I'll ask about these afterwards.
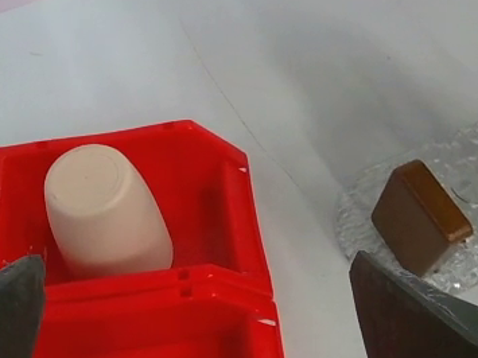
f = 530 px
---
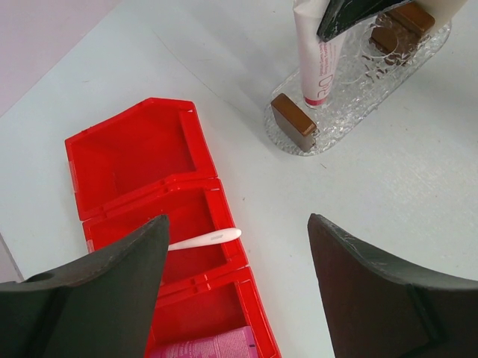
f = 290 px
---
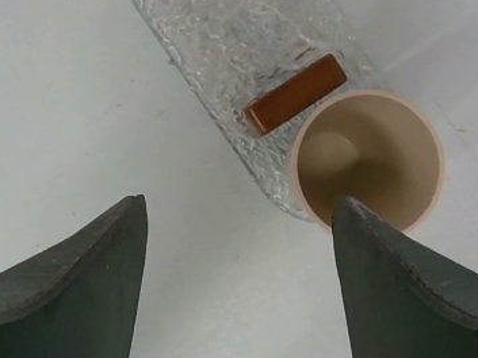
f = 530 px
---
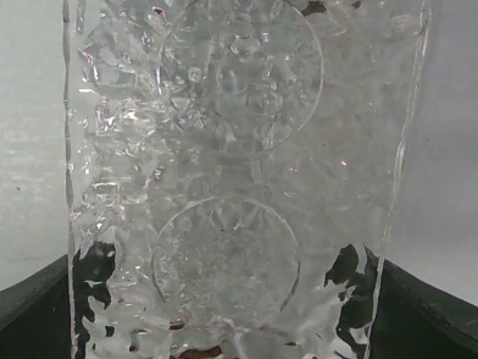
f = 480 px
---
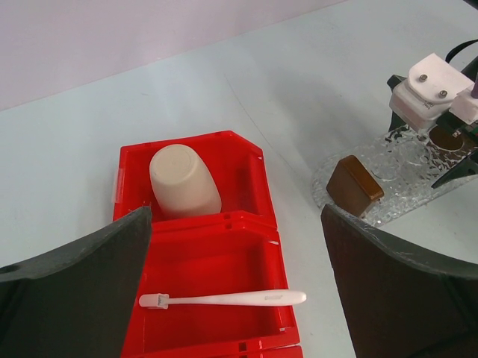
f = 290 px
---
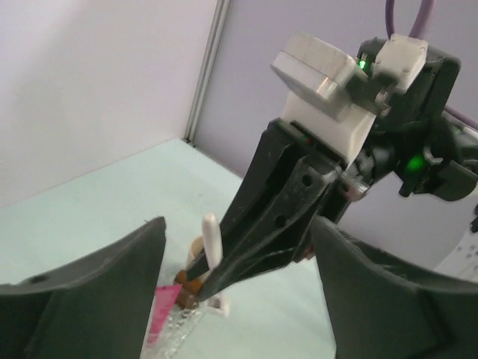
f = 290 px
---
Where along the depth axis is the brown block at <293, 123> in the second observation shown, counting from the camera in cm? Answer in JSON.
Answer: {"result_cm": 32.8}
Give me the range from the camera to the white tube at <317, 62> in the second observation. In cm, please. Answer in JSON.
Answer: {"result_cm": 24.5}
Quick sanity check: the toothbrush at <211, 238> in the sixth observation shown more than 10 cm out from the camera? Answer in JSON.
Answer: {"result": true}
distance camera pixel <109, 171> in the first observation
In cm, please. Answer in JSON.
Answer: {"result_cm": 33.8}
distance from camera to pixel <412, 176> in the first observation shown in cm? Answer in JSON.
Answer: {"result_cm": 34.0}
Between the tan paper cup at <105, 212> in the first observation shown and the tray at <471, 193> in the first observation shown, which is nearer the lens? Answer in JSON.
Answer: {"result": "tan paper cup"}
